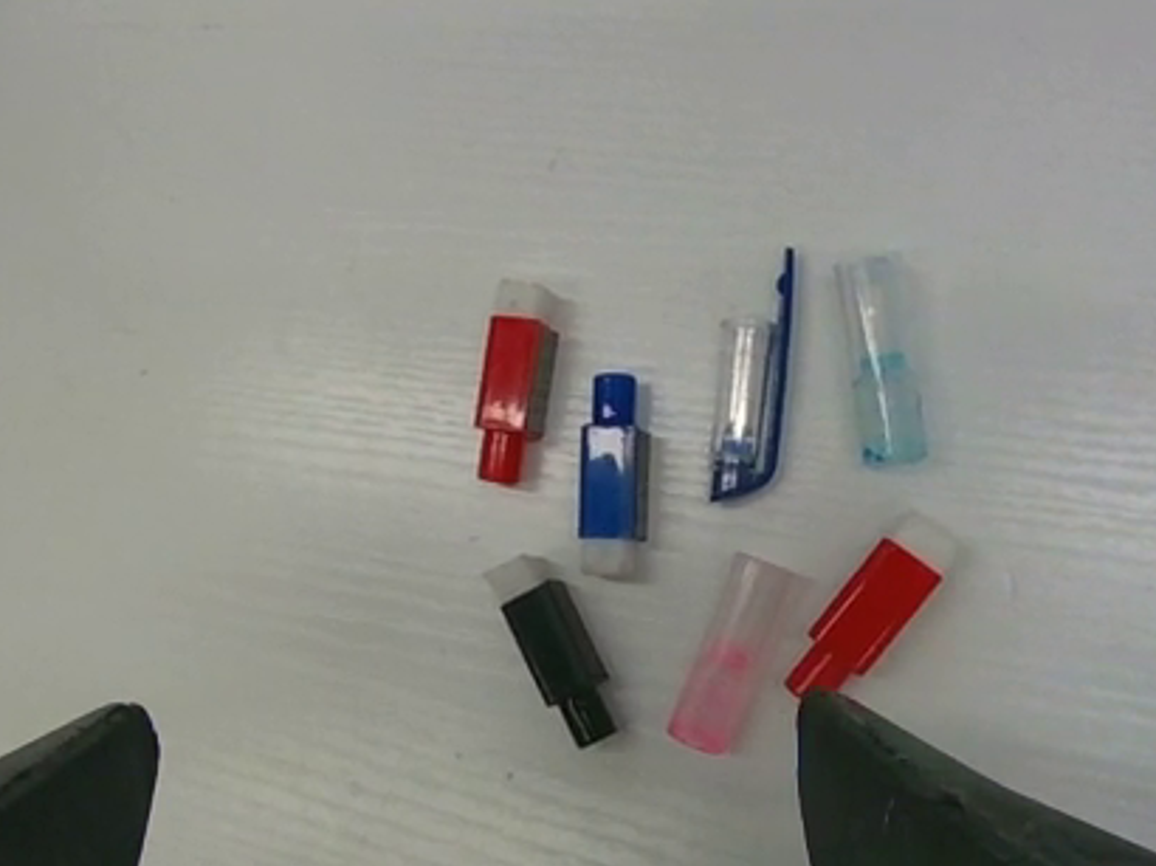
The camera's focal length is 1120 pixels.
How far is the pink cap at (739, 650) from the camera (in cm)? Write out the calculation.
Actual size ≈ 3.7 cm
Edge pixels: (700, 748), (774, 564)
Size in pixels = √((774 - 700)² + (748 - 564)²) = 198 px
Distance from the camera = focal length × actual size / size in pixels = 1120 × 3.7 / 198 = 20.9 cm
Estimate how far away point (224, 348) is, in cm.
25.9
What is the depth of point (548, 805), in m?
0.231
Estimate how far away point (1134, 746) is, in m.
0.194
